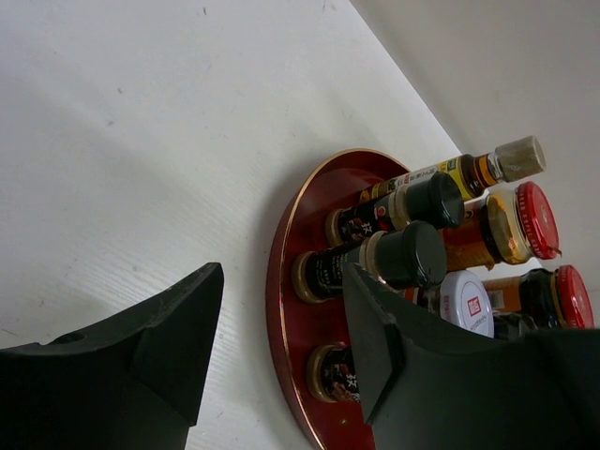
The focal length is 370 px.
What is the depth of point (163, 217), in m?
0.222
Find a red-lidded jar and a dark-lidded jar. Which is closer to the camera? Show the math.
Red-lidded jar: at (509, 229), depth ~ 28.3 cm
Dark-lidded jar: at (432, 201), depth ~ 24.2 cm
Comparison: 24.2 < 28.3
Closer to the camera: dark-lidded jar
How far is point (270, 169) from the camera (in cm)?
29.3
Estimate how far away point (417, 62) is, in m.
0.525
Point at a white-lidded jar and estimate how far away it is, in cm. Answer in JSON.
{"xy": [459, 300], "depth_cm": 24.5}
